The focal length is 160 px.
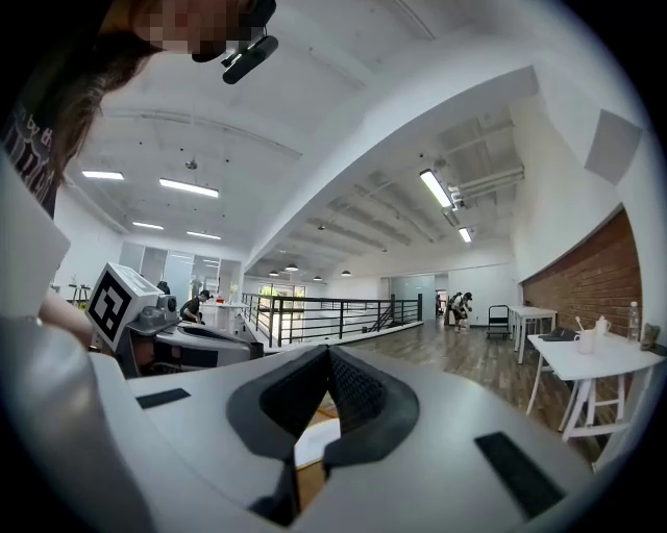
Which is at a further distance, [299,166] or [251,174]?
[251,174]

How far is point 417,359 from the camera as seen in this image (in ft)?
7.256

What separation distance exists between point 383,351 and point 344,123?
3565 millimetres

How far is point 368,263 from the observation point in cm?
634.7

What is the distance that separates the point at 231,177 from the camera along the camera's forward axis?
2.998 metres

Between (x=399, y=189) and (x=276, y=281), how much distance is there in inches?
191.32

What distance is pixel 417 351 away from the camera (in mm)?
2601

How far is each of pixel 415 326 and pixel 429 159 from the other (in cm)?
508.9

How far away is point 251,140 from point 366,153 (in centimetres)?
205.3

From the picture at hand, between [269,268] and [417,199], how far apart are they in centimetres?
521.6

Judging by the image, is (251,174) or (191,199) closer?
(251,174)

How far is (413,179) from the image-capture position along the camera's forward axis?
2.802 meters

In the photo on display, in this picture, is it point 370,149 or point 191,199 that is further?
point 191,199

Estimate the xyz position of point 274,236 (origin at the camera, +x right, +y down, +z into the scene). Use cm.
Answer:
(-108.3, -62.9, 287.7)

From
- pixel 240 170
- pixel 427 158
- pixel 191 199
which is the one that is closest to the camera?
pixel 427 158

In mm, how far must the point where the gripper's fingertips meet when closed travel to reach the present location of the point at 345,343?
3502

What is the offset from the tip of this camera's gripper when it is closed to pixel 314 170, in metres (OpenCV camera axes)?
(-0.215, -1.344, 1.729)

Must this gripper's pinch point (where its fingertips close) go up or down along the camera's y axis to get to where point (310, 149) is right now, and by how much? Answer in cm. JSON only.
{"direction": "up", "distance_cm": 193.4}

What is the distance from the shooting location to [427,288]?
212.42 inches

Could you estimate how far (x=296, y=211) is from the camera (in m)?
2.032

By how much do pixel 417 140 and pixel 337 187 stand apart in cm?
84.5

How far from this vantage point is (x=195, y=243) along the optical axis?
4.836m

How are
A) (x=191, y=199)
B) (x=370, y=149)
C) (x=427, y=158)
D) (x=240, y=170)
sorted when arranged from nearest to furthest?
(x=370, y=149), (x=427, y=158), (x=240, y=170), (x=191, y=199)

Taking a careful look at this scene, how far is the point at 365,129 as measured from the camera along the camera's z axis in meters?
1.081

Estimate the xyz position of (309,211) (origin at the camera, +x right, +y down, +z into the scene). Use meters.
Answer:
(-0.291, -0.753, 1.965)

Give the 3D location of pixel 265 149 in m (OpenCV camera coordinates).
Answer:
(-1.191, -2.174, 2.310)

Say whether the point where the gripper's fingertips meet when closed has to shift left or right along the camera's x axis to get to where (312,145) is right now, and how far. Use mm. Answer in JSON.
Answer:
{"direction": "left", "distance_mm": 288}
